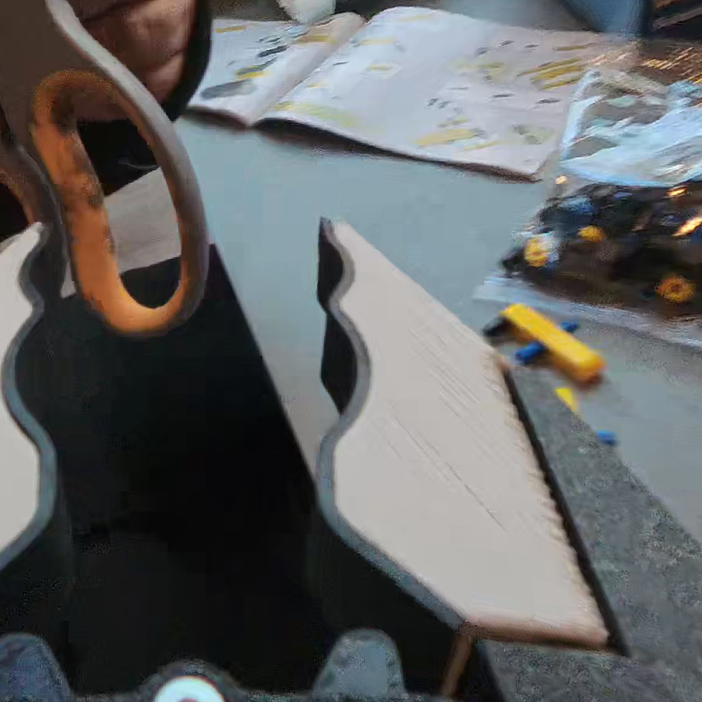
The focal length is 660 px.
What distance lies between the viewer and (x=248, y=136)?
40.8 cm

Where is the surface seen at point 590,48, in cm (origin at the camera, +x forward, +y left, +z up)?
(38.6, -12.2, 16.6)

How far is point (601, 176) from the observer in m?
0.272

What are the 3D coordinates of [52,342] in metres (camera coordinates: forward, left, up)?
(0.394, 0.193, 0.005)

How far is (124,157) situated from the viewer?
281 mm

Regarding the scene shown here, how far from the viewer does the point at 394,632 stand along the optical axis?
2.90 inches

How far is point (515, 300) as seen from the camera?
0.923 ft

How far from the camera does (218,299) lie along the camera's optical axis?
0.357 metres

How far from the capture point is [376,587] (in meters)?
0.073

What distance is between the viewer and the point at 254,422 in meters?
0.381

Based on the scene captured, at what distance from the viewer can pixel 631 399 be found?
9.66 inches
